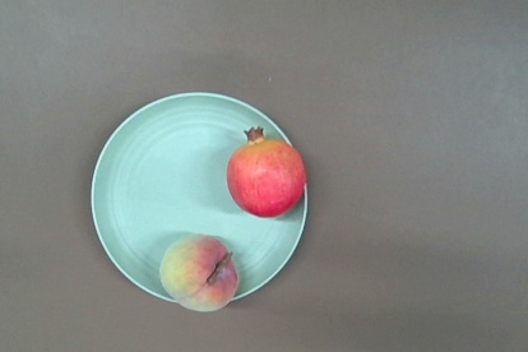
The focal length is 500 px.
To pick up the red fruit, how wide is it across?
a) 0.08 metres
b) 0.79 metres
c) 0.37 metres
d) 0.17 metres
=> a
In this picture, how far from the camera is the red fruit?
a) 0.46 metres
b) 0.89 metres
=> a
